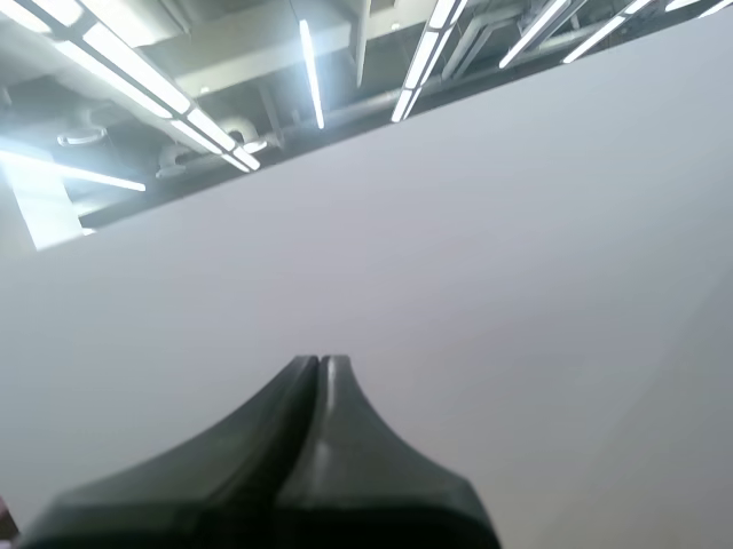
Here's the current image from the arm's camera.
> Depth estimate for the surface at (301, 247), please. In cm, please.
56.0
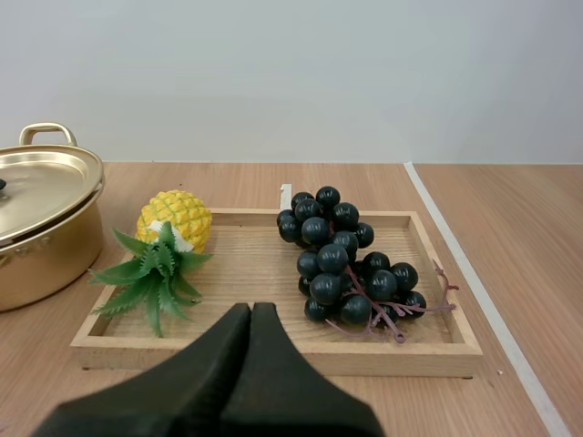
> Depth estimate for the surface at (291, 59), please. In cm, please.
41.1
